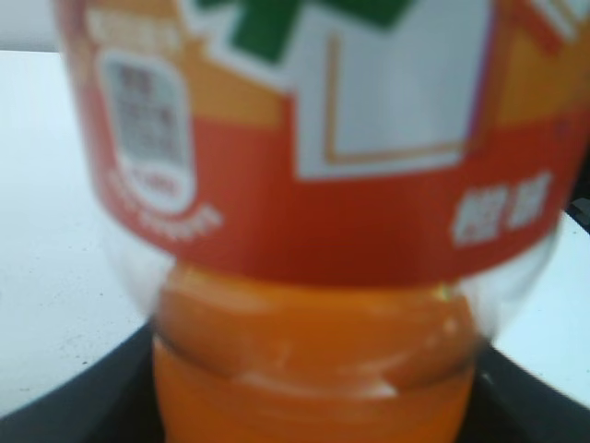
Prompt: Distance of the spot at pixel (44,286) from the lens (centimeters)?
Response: 18.2 centimeters

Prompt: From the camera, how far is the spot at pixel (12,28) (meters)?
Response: 0.354 meters

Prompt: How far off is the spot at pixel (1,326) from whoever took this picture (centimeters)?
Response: 16.4 centimeters

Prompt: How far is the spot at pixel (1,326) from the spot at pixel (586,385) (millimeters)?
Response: 206 millimeters

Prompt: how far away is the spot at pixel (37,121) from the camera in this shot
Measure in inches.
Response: 12.3 inches

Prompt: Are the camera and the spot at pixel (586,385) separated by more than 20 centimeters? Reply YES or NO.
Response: NO

